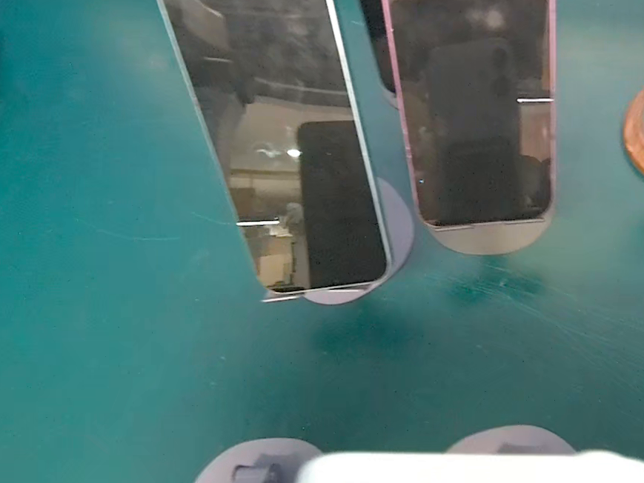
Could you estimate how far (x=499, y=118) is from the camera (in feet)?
0.73

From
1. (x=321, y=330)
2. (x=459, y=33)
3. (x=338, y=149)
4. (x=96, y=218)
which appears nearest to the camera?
(x=459, y=33)

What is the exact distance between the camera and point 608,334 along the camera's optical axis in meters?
0.23

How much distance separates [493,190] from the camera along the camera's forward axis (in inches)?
9.38

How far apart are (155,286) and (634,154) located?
1.016 ft

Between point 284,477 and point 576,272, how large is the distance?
0.603ft

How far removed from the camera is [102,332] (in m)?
0.35

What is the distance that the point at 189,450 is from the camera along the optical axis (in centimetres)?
29.0

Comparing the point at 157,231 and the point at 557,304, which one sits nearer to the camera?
the point at 557,304

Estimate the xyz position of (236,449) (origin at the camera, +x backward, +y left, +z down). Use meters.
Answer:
(-0.279, 0.040, 0.101)

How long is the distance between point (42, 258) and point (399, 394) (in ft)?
0.87

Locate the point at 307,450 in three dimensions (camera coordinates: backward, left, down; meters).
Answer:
(-0.263, 0.005, 0.099)

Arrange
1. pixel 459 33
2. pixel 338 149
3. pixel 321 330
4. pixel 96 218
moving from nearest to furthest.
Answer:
pixel 459 33
pixel 338 149
pixel 321 330
pixel 96 218

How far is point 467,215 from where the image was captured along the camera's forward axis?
0.813ft

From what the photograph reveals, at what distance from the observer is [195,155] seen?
0.40 metres

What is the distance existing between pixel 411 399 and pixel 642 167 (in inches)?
7.45

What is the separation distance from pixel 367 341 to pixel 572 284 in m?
0.12

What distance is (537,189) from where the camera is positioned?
0.23 meters

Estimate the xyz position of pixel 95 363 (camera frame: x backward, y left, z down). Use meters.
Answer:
(-0.339, 0.123, 0.067)

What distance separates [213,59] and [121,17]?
0.34 meters

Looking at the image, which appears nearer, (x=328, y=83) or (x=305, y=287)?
(x=328, y=83)

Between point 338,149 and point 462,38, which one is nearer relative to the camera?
point 462,38

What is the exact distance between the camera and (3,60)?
54.4cm
